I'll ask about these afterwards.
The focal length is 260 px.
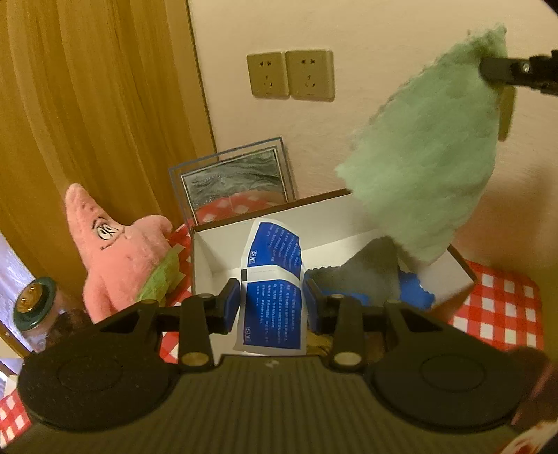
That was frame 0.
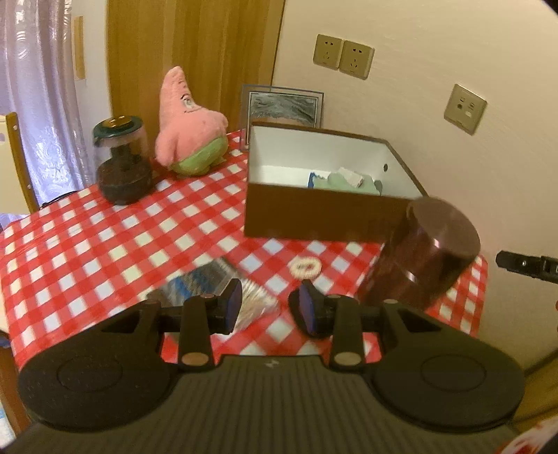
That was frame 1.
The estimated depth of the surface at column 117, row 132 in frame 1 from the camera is 383 mm.
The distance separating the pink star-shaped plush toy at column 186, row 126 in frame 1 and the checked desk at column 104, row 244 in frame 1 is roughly 281 mm.
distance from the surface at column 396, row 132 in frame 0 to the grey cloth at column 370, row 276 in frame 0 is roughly 269 mm
